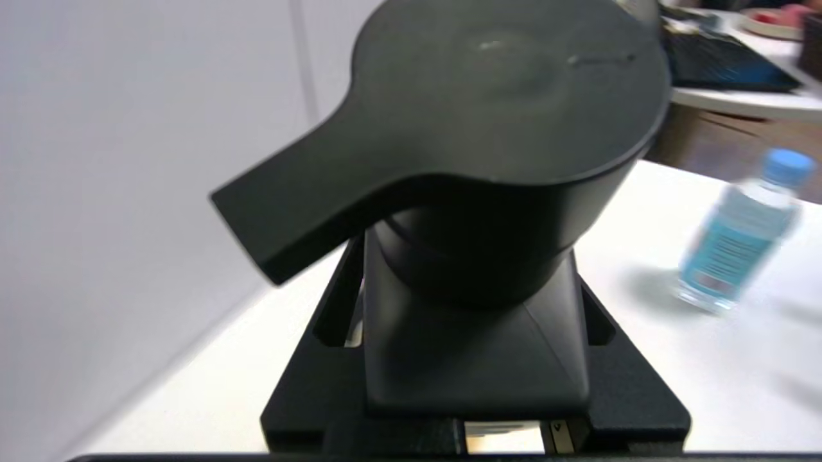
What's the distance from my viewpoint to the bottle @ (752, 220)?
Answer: Somewhere near 37.2 centimeters.
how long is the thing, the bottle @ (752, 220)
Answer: Maybe 17.2 centimeters.
